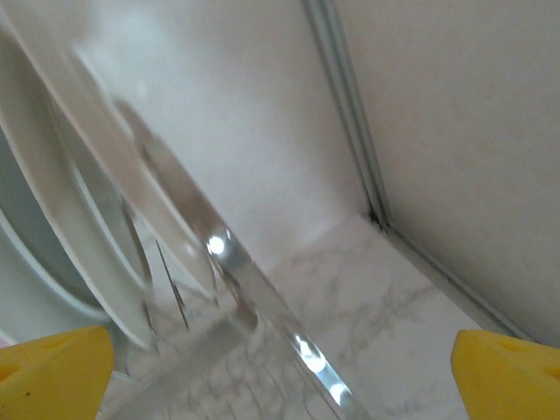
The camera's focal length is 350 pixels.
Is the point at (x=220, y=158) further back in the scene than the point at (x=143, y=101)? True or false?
true
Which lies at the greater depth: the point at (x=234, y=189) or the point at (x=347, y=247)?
the point at (x=347, y=247)
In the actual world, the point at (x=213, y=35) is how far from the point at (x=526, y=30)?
338 millimeters
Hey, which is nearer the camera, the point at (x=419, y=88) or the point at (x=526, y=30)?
the point at (x=526, y=30)
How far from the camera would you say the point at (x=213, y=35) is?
438 millimeters
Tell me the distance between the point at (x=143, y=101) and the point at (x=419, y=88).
344 millimeters
